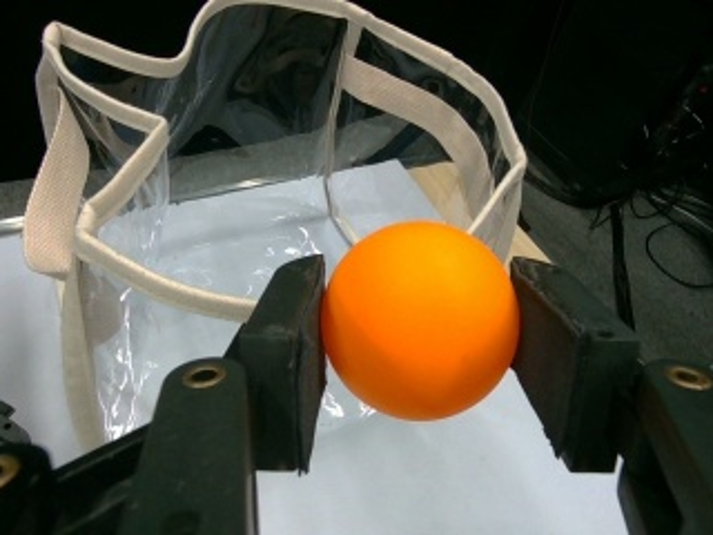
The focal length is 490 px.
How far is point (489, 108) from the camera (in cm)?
28.8
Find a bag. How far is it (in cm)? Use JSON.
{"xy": [248, 150], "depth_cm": 40.5}
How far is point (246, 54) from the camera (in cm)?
33.1
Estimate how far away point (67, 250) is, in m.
0.248
